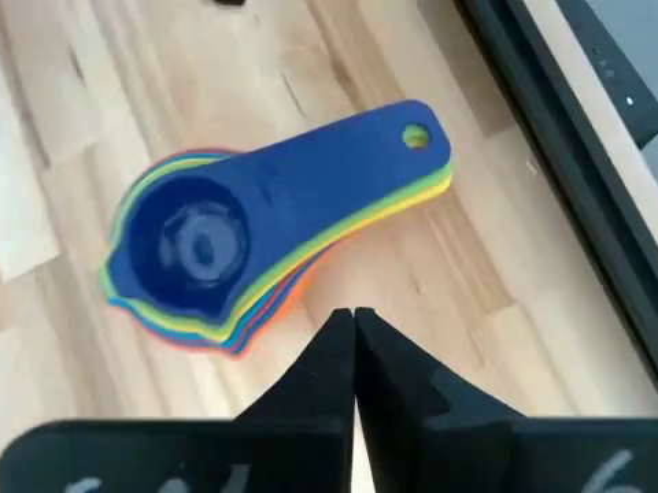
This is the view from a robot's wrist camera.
> Which has the larger distance to the camera, the point at (x=185, y=323) or the point at (x=496, y=373)?
1) the point at (x=496, y=373)
2) the point at (x=185, y=323)
1
> Work out which of the point at (x=325, y=147) and the point at (x=544, y=78) is closer to the camera.
1) the point at (x=325, y=147)
2) the point at (x=544, y=78)
1
> dist the point at (x=398, y=292) to the point at (x=496, y=373)?
1) 5.9 centimeters
2) 3.7 centimeters
1
> The point at (x=549, y=156) — depth?
1) 11.4 centimeters
2) 3.7 centimeters
3) 6.5 centimeters
4) 20.2 centimeters
4
> What's the camera depth reading for the point at (x=215, y=356)?
1) 2.4 centimeters
2) 5.1 centimeters
3) 10.8 centimeters
4) 23.1 centimeters
4
> i need the depth for the point at (x=398, y=292)
1) 5.5 centimeters
2) 11.0 centimeters
3) 22.0 centimeters
4) 44.2 centimeters
3
